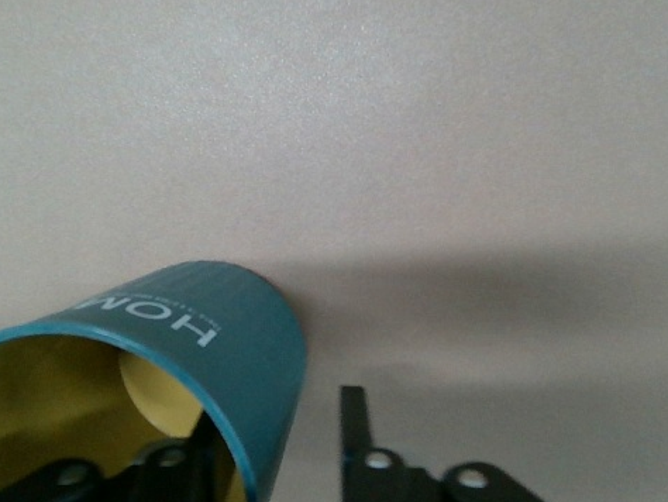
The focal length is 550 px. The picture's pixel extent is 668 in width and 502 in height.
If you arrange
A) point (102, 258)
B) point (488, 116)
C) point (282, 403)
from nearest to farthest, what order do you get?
point (282, 403) < point (488, 116) < point (102, 258)

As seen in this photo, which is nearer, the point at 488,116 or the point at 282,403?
the point at 282,403

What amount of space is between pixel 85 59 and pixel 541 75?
0.166 meters

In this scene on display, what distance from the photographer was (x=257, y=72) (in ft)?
0.635

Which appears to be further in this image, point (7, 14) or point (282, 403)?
point (7, 14)

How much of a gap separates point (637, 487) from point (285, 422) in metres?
0.137

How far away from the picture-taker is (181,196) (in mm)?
203

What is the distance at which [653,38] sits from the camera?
18.0 cm

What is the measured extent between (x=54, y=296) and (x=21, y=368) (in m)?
0.058

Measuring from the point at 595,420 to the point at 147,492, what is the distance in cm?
16.2

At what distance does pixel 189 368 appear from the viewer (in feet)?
0.401

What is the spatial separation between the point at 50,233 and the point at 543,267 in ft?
0.609

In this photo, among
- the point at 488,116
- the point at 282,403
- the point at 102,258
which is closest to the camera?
the point at 282,403

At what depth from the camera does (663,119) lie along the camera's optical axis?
0.184m

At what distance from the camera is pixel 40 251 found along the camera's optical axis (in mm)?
211

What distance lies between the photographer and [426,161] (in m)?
0.193

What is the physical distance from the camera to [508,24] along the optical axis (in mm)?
184

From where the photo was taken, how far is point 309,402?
21.0cm

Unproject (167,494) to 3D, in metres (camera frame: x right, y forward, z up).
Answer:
(-0.032, 0.107, -0.047)

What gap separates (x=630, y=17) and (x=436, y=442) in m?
0.165

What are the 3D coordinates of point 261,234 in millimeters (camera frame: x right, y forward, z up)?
(-27, 202, 6)

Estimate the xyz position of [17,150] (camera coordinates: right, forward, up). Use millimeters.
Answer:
(-122, 206, 39)
